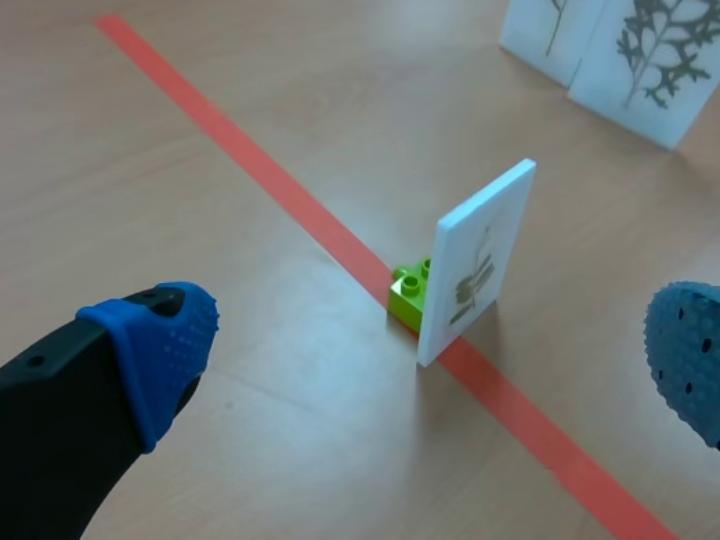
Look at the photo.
How far back from the lens is the point at x=655, y=424? 0.252 metres
What's the camera's distance to the point at x=137, y=105? 0.382 metres
Which one is deeper in the image, the point at x=279, y=354 or the point at x=104, y=33? the point at x=104, y=33
Does the point at x=104, y=87 fall at a range of less than 0.2 metres from the camera? no
What's the z-distance of the point at x=409, y=95 from the camera? 0.405 metres
How far away does the point at x=368, y=112 sit from the point where this was shot? 0.391 metres
how far the point at x=137, y=105 from the point at x=368, y=112 0.159 metres
Let me check the distance from the point at x=655, y=424 to the point at x=104, y=87. 0.406 metres
